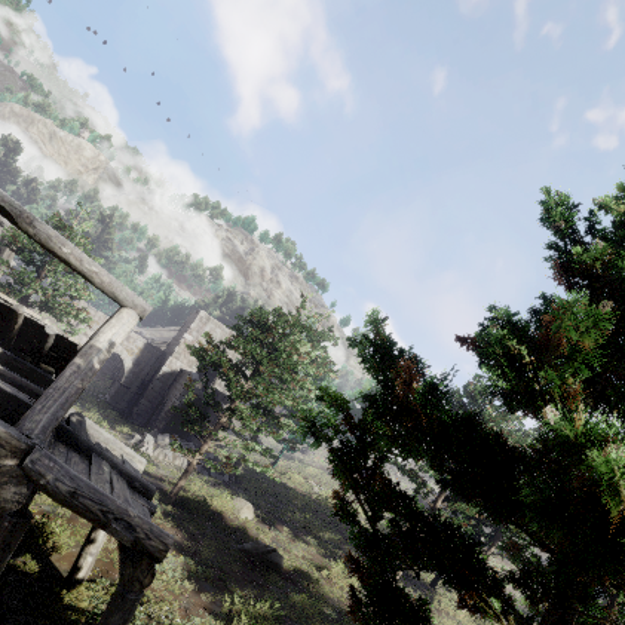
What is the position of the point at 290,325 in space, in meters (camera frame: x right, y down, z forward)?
(-0.87, 0.65, 18.83)

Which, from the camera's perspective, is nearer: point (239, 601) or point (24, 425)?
point (24, 425)

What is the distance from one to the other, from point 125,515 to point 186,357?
3019cm

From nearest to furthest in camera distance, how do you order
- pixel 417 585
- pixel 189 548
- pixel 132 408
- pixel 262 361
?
pixel 189 548 → pixel 262 361 → pixel 417 585 → pixel 132 408

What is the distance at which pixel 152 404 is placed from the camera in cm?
3479

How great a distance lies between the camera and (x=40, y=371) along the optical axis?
12.0 m

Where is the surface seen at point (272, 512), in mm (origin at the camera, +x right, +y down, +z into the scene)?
(-2079, 10490, 23471)

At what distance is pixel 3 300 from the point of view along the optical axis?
1236cm

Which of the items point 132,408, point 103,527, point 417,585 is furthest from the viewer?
point 132,408

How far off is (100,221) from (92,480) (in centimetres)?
6013

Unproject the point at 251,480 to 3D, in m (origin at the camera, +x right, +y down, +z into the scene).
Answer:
(-3.78, 10.54, 28.36)

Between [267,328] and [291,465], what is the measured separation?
2538cm

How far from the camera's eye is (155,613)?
10.5m

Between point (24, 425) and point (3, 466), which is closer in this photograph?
point (3, 466)

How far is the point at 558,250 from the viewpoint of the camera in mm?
4554

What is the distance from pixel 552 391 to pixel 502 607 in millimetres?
3504

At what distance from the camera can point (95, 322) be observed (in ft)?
117

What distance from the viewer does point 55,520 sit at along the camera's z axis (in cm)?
1165

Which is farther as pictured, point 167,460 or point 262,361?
point 167,460

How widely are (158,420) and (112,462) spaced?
23.9 metres

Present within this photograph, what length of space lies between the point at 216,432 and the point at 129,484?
8917 mm

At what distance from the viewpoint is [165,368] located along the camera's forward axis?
35.3 metres

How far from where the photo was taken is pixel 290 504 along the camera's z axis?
27.6 m
